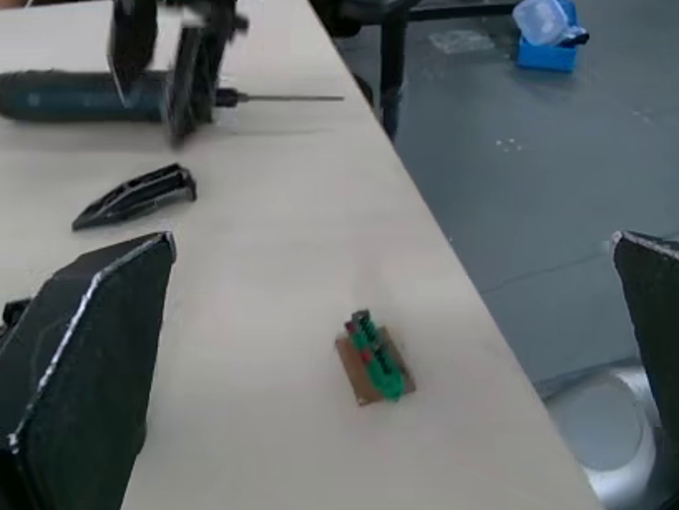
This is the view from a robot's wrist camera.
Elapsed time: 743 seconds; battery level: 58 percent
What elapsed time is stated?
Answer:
743 seconds
Does the electric screwdriver near (68, 93) lie farther from the camera than the spot at pixel (85, 475)? Reply YES or NO.
Answer:
YES
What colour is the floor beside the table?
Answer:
Bluish grey
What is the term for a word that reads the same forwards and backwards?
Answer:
A palindrome
Please report the distance between the lens and the spot at pixel (424, 454).
Answer:
28.8 cm
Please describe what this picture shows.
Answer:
The picture shows the open black jaws of a gripper above a pale table, on which lie a small green component on a brown base, a black pointed part and a dark cylindrical tool with a thin metal shaft.
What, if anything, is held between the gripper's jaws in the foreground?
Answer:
The gripper in the foreground is not holding anything.
